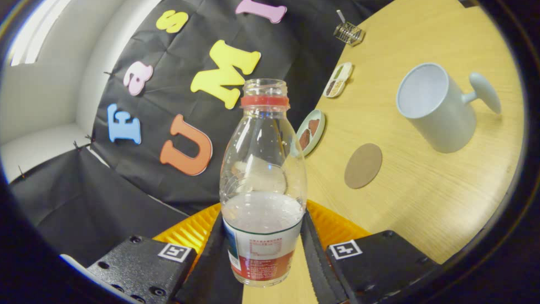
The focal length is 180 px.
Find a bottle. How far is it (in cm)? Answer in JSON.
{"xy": [263, 176], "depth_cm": 9.6}
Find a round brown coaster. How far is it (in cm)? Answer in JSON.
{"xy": [367, 157], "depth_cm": 29.7}
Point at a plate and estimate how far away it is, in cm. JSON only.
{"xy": [315, 115], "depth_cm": 64.1}
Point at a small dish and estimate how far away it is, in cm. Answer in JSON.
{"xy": [342, 71], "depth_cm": 58.5}
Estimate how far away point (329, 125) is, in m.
0.541
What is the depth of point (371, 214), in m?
0.206
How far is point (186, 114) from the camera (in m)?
0.884
